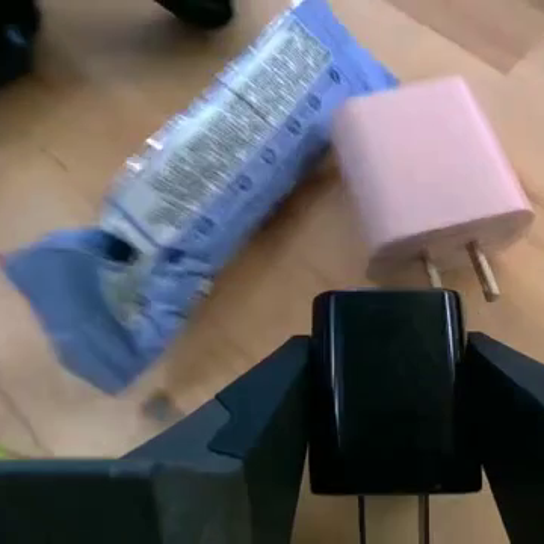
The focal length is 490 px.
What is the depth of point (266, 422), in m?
0.065
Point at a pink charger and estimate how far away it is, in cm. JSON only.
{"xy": [432, 173], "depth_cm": 11.6}
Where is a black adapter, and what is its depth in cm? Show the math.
Location: (389, 363)
Edges: (395, 290), (395, 493)
Apparent size = 493 - 290 = 203 px
Real size: about 3.6 cm
Distance from the camera = focal length * real size / apparent size = 490 * 3.6 / 203 = 8.7 cm
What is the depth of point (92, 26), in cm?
17.1
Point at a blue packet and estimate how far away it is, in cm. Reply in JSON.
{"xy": [201, 166], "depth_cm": 11.9}
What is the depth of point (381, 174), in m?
0.115
